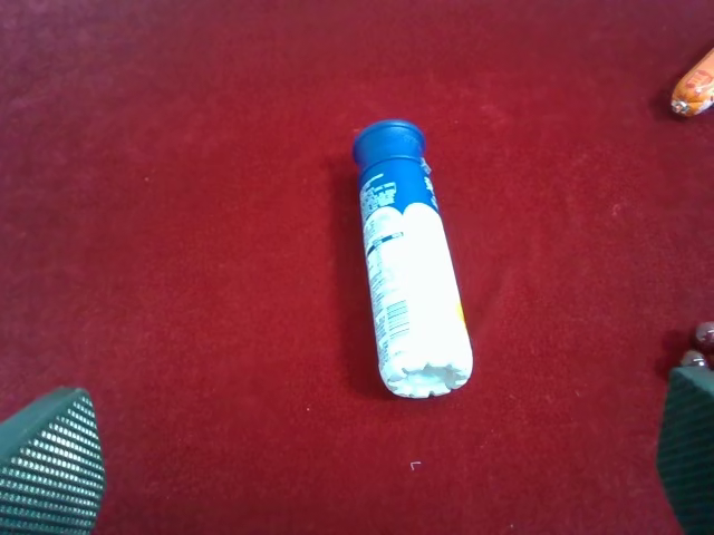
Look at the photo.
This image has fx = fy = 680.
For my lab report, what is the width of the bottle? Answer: 0.048 meters
